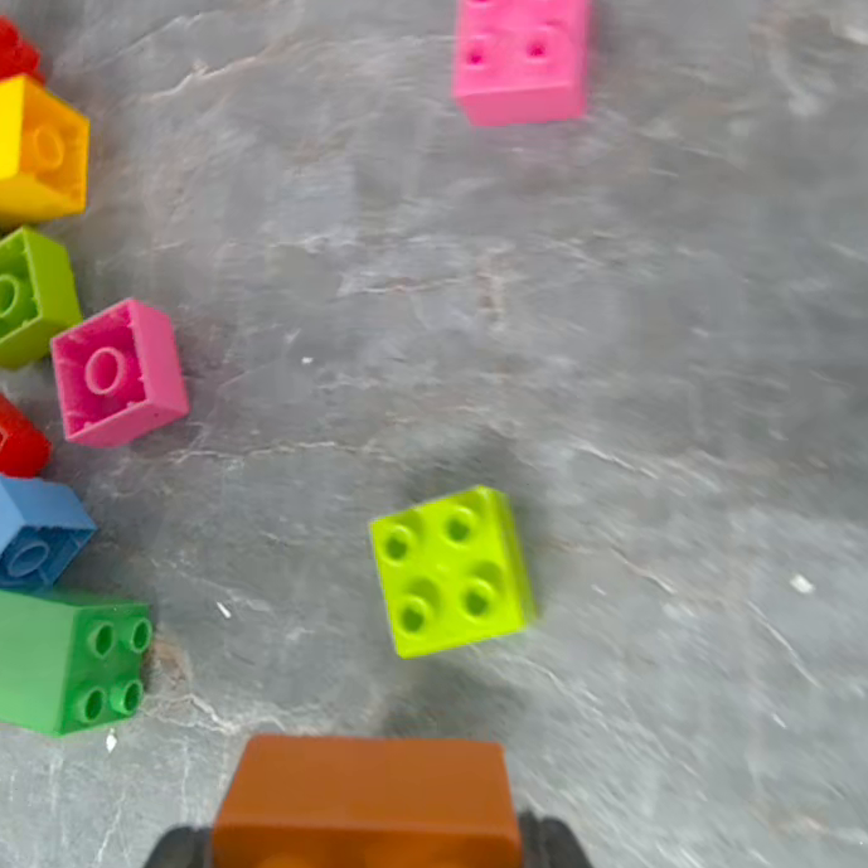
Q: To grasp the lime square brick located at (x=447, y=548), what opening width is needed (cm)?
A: ~3 centimetres
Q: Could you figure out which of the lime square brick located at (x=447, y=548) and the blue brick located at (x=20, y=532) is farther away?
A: The blue brick
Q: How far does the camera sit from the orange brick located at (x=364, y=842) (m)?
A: ~0.09 metres
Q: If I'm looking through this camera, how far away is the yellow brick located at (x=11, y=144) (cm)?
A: ~27 centimetres
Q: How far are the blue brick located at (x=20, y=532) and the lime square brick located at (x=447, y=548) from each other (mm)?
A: ~134 millimetres
